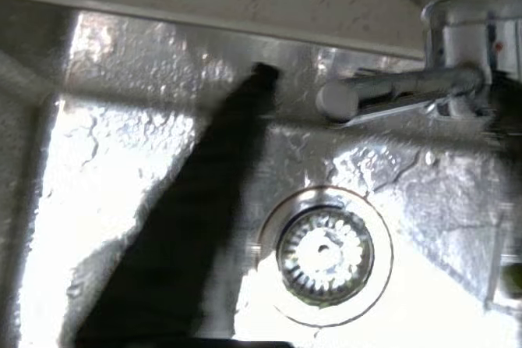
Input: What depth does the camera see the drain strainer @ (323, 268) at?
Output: ~16.4 in
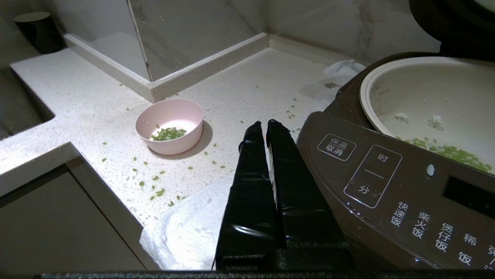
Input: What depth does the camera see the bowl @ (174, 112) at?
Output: ~18.9 in
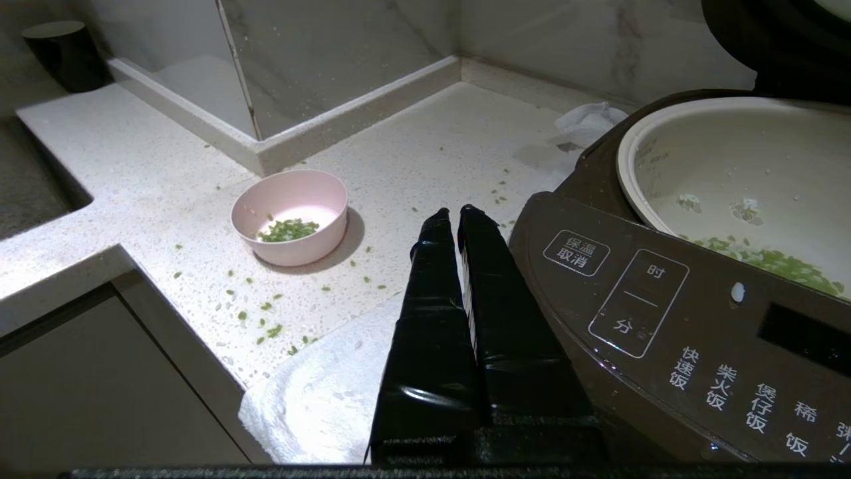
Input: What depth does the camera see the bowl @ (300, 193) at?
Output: ~18.9 in
